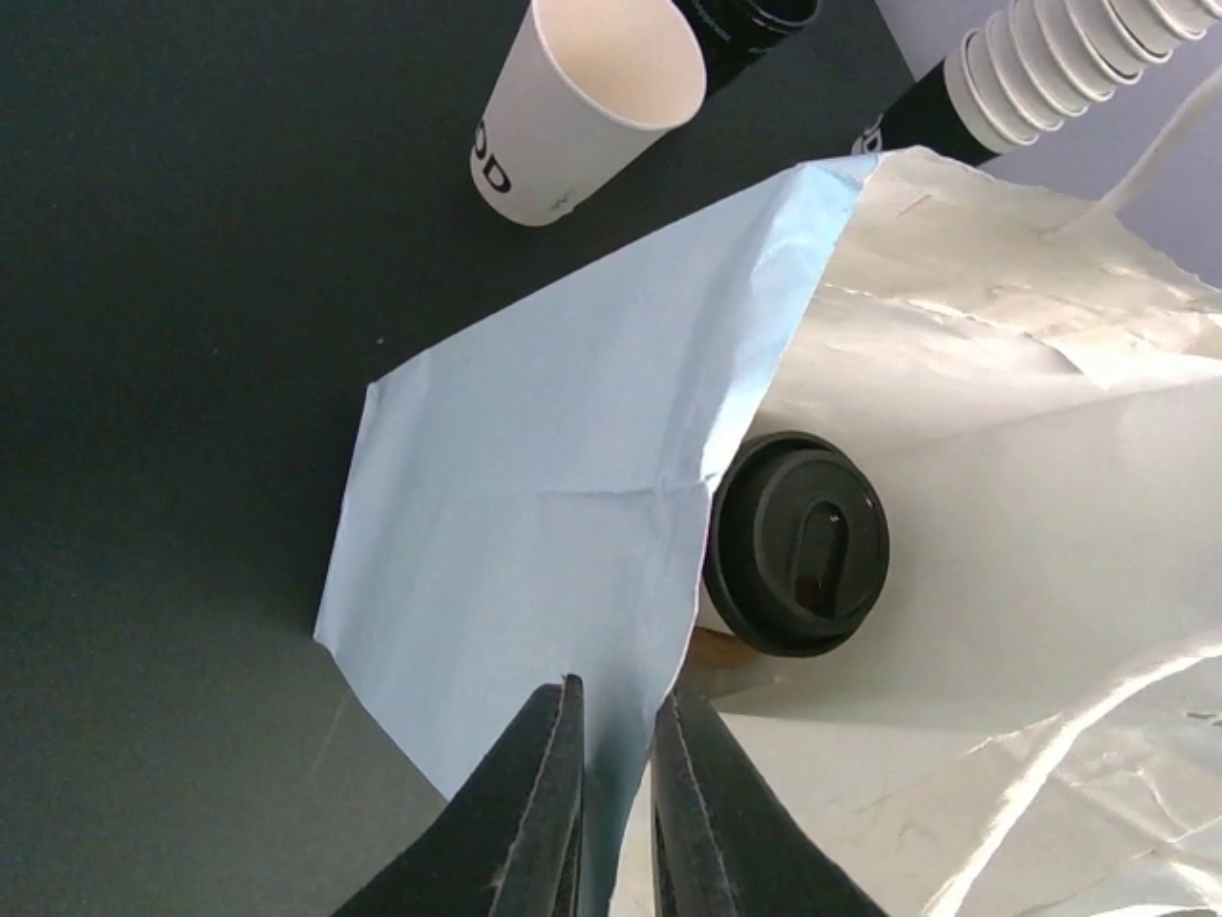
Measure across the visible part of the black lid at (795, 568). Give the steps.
True span ≈ 8.3 cm
Edge pixels: (785, 654), (812, 436)
Span in the image = √((812 − 785)² + (654 − 436)²) = 220 px
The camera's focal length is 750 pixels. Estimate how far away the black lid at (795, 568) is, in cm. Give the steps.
Distance from the camera = focal length × true span ÷ span in the image = 750 × 8.3 ÷ 220 = 28.3 cm
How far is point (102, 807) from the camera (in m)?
0.26
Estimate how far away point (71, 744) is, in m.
0.26
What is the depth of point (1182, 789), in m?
0.23
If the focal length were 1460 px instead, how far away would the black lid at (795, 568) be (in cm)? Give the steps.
Distance from the camera = focal length × true span ÷ span in the image = 1460 × 8.3 ÷ 220 = 55.1 cm
